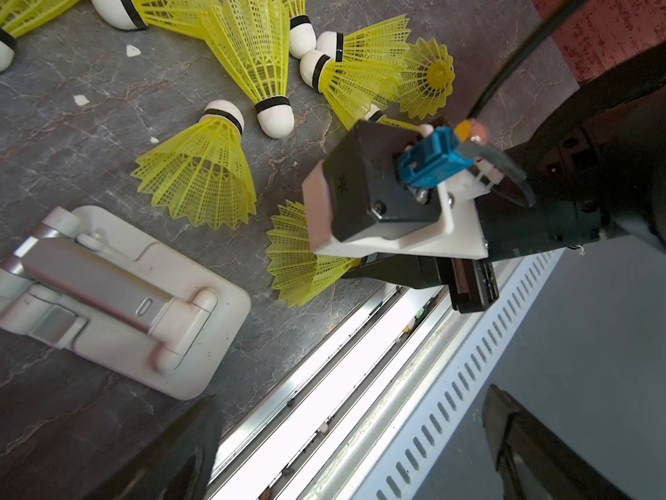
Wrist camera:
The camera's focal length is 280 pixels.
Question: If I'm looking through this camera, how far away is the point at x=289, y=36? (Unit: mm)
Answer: Around 212 millimeters

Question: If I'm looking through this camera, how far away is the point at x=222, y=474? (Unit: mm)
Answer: Around 175 millimeters

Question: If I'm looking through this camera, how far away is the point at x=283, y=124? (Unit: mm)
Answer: Around 213 millimeters

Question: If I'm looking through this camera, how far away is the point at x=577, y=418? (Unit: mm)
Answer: Around 289 millimeters

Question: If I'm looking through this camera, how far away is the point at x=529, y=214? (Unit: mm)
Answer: Around 133 millimeters

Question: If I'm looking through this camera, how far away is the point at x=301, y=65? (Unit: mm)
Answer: Around 238 millimeters

